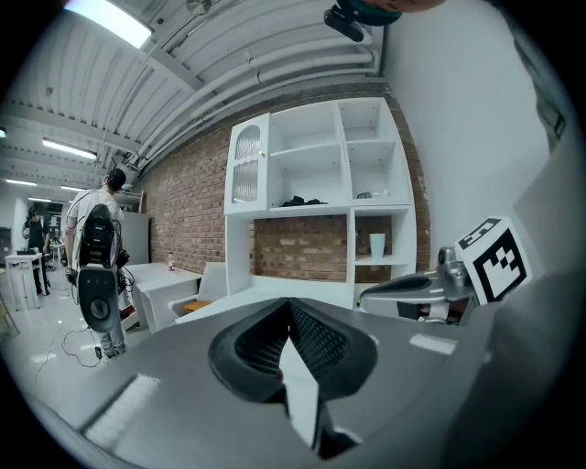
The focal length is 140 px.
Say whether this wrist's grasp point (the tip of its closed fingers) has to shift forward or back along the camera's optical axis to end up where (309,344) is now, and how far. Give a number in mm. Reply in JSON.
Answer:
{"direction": "back", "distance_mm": 30}

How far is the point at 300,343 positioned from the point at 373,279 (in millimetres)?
947

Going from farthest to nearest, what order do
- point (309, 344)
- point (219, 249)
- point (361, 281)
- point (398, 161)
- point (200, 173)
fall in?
point (200, 173) > point (219, 249) > point (361, 281) > point (398, 161) > point (309, 344)

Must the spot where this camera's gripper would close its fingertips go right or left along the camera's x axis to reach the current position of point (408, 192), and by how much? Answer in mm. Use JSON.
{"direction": "right", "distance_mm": 533}

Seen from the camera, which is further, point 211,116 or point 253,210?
point 211,116

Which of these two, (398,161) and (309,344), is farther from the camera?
(398,161)

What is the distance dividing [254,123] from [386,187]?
37.25 inches

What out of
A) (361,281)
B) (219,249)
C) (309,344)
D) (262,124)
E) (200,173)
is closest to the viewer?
(309,344)

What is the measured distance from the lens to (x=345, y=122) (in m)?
0.759

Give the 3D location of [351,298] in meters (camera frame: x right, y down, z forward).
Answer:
(0.282, 0.309, 0.577)

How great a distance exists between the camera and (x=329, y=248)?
92.0cm

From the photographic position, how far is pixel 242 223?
0.951 meters

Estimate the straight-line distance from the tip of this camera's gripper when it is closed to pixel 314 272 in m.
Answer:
0.882

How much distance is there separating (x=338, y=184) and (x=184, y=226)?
1.680 m

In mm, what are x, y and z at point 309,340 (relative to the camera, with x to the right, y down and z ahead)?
(13, 73, 79)

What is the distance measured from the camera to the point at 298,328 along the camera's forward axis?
9.2 centimetres

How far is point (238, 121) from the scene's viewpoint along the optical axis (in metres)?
1.230

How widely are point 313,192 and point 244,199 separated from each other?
1.455 feet

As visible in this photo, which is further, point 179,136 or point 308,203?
point 179,136

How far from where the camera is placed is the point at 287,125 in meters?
0.830

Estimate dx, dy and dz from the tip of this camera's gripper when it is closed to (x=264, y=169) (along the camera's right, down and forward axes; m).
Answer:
(-0.153, -0.394, 0.604)

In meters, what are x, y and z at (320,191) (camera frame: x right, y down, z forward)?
(0.198, -0.262, 0.873)

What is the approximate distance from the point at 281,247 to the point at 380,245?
658mm

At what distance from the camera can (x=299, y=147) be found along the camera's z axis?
0.924 metres

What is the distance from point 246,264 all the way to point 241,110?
1681 millimetres

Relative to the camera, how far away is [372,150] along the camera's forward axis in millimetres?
626

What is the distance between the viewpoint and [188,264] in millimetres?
1366
